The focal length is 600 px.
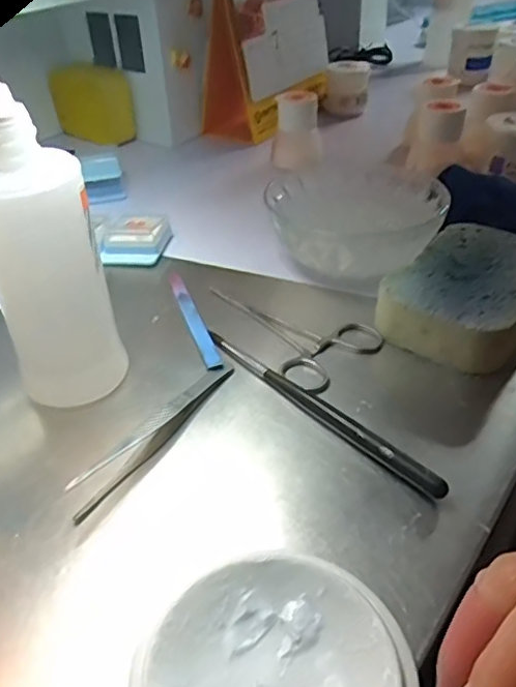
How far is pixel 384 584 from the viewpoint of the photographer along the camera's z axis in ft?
0.765

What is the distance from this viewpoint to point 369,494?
269 mm

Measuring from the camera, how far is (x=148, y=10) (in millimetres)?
578

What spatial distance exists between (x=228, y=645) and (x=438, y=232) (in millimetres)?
298

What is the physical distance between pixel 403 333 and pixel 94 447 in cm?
18.3

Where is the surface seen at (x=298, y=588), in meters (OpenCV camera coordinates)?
(0.015, 0.088, 0.214)

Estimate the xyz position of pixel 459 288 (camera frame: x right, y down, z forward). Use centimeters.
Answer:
(11.8, -3.2, 35.3)

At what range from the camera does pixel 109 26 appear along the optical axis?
2.054 ft

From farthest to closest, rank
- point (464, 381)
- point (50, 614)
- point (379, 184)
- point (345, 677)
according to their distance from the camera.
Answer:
point (379, 184)
point (464, 381)
point (50, 614)
point (345, 677)

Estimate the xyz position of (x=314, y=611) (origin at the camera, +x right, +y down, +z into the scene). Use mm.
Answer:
(20, 94, 209)

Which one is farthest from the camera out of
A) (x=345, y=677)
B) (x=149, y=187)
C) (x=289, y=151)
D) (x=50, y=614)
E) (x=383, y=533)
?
(x=149, y=187)

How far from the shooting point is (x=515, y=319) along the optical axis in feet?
1.050

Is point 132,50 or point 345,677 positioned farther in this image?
point 132,50

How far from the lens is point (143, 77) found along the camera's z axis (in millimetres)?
622

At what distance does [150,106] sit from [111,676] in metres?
0.573

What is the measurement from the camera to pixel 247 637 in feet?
0.676

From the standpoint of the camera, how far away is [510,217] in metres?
0.414

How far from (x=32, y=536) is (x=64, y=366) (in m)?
0.092

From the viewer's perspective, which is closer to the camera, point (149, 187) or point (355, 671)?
point (355, 671)

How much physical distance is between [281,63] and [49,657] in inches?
23.99

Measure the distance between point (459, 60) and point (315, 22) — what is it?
219 mm

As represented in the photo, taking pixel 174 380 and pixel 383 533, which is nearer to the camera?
pixel 383 533

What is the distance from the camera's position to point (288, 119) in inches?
22.42
